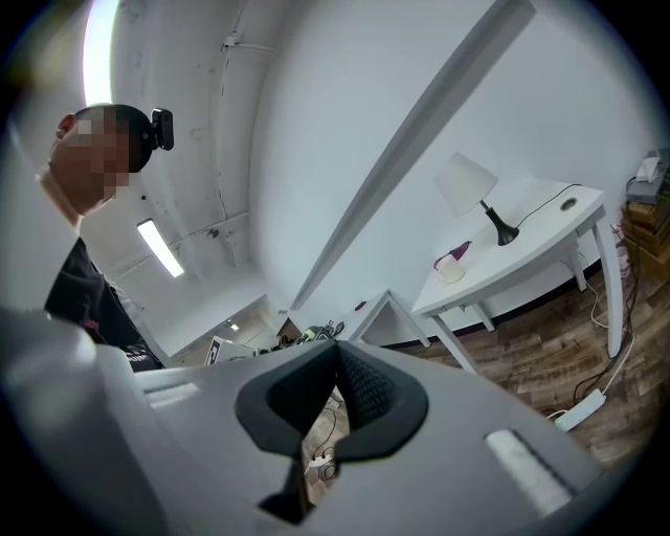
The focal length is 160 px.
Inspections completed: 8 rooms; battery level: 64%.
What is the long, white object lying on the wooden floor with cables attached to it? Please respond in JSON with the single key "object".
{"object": "power strip"}
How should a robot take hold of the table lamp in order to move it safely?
Grip it gently by its dark stem or base rather than by the shade, and keep its cord free of snags.
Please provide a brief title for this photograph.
Gripper View of a White Room
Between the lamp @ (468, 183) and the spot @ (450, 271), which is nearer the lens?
lamp
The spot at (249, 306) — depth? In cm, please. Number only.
323.6
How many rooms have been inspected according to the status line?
8 rooms
